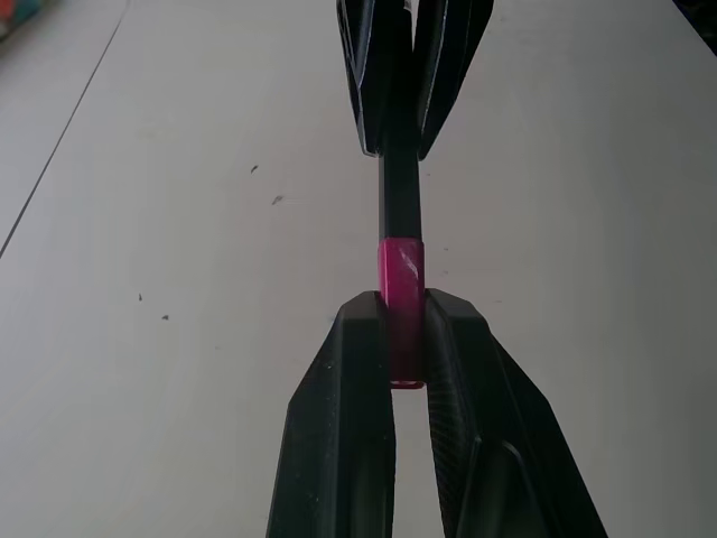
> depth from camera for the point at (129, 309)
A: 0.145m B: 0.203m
B: 0.203m
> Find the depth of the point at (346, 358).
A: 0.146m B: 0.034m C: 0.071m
C: 0.071m
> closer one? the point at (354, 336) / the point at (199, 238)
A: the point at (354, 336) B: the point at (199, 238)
A: the point at (354, 336)
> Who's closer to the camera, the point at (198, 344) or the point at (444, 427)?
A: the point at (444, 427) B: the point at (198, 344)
A: the point at (444, 427)
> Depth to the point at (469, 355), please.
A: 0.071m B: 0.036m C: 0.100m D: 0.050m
A: 0.071m
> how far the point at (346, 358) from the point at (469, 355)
0.020m.
